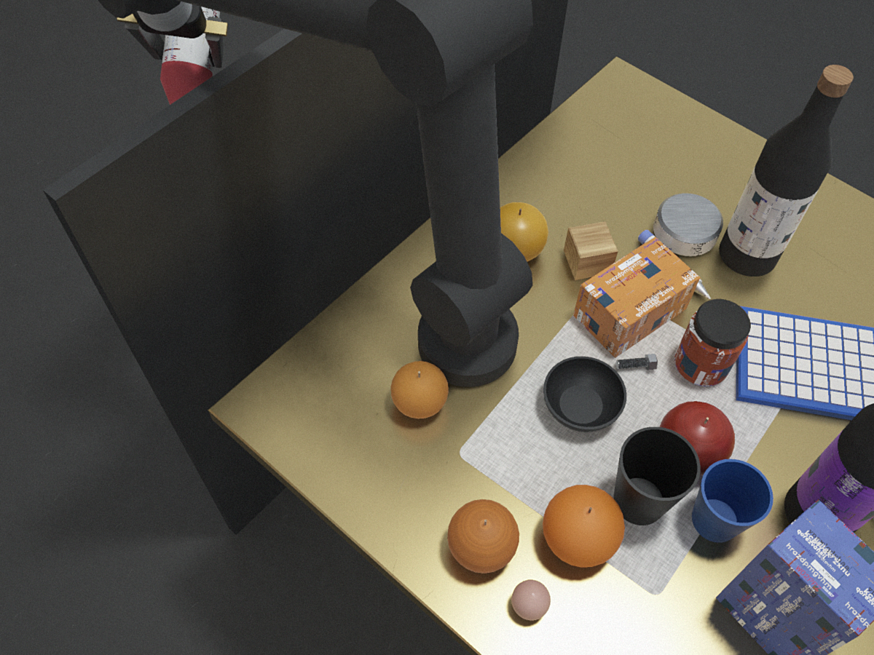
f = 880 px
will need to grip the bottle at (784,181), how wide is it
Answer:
2.9 inches
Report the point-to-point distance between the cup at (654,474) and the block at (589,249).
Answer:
11.5 inches
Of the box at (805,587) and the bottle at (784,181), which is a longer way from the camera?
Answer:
The bottle
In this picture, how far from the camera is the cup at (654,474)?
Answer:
37.9 inches
